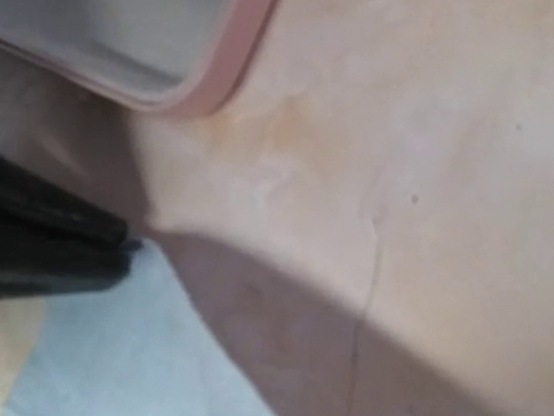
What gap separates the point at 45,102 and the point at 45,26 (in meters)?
0.022

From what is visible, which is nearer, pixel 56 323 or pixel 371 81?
pixel 371 81

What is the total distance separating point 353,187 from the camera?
0.148 meters

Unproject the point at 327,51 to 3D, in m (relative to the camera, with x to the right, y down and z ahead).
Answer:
(0.011, -0.033, 0.154)

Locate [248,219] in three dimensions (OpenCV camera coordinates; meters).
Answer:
(-0.006, 0.002, 0.158)

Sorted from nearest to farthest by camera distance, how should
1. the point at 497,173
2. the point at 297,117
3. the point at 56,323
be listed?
the point at 497,173 < the point at 297,117 < the point at 56,323

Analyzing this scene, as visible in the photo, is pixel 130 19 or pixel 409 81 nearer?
pixel 409 81

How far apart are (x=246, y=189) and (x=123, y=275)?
0.114ft

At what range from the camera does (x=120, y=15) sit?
180 millimetres

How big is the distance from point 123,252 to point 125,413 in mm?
37

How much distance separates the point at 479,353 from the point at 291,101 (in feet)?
0.215

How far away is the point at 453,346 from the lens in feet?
0.439

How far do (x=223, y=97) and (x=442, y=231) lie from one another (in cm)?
5.7

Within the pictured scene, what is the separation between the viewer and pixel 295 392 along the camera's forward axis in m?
0.147

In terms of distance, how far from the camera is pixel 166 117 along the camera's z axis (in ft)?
0.563

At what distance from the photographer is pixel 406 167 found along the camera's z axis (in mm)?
143

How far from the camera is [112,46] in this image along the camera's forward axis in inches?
7.09

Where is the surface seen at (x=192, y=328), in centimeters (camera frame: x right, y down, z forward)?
(-1.9, 2.7, 16.0)

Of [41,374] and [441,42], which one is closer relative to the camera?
[441,42]

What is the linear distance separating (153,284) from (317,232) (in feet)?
0.138

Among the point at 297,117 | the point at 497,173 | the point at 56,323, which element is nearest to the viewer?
the point at 497,173

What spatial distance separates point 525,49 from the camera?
134mm

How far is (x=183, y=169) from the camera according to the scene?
6.58 inches
